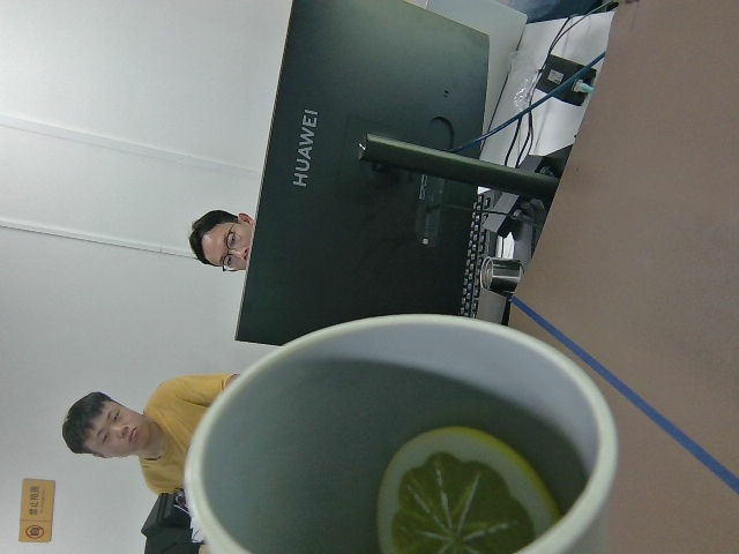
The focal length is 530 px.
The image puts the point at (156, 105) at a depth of 2.26 metres.
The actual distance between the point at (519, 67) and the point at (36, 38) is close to 2.01 metres.
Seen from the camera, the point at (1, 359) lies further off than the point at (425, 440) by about 2.18 metres.
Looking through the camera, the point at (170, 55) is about 2.23 metres away.
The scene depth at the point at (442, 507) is 0.14 metres.
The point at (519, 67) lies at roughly 1.00 metres from the camera.
